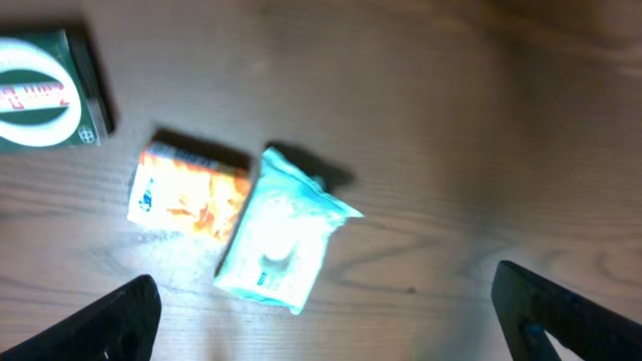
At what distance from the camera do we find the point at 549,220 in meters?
0.331

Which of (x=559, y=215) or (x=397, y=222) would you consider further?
(x=559, y=215)

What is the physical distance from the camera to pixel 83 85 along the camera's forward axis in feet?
0.617

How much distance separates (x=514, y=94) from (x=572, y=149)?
9.2 cm

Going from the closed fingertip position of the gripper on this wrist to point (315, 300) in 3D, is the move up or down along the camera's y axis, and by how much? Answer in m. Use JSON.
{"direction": "down", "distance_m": 0.081}

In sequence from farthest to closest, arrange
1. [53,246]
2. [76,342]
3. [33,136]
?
[53,246] > [33,136] > [76,342]

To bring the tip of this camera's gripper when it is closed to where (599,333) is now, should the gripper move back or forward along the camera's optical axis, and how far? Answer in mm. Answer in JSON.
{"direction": "back", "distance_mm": 36}

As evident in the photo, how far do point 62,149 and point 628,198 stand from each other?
518 millimetres

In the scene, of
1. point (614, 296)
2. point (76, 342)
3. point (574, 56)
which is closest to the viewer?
point (76, 342)

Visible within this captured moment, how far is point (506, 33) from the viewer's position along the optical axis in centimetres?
25.0

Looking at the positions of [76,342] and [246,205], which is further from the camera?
[246,205]

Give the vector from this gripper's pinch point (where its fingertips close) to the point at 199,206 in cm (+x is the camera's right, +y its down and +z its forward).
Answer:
(-8.3, -1.6, 13.3)

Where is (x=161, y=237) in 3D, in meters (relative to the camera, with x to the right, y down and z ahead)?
(-0.124, 0.046, 0.256)

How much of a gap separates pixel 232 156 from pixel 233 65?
0.065m

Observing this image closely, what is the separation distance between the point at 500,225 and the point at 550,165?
0.236ft

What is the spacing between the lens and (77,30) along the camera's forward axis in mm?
196

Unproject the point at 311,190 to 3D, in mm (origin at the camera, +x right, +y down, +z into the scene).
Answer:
(-5, 8, 242)

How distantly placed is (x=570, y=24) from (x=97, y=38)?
34.4 centimetres

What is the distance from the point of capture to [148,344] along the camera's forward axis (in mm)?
85

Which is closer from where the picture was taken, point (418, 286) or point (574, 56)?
point (574, 56)

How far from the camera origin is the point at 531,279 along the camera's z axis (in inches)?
3.14

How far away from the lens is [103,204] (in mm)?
238

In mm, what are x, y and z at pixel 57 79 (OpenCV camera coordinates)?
(-147, -56, 182)

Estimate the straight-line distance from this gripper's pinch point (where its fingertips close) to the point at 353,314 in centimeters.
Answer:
25.4

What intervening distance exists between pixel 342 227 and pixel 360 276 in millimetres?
59

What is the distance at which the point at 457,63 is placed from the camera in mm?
251

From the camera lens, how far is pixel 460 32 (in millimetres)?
243
